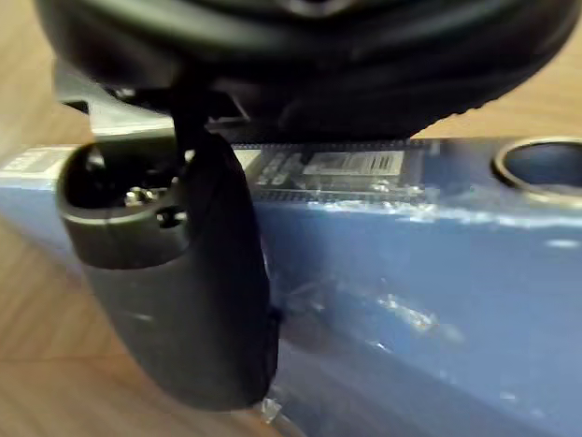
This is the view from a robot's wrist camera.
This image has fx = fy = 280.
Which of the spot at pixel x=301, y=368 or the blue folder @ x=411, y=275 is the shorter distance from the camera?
blue folder @ x=411, y=275

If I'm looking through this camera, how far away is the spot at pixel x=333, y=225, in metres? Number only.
0.069

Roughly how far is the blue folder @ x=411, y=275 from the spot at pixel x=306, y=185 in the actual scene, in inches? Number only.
1.4

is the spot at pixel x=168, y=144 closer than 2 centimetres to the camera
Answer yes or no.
No

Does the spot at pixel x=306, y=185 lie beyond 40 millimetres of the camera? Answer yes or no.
Yes

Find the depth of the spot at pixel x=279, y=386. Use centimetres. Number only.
13.6

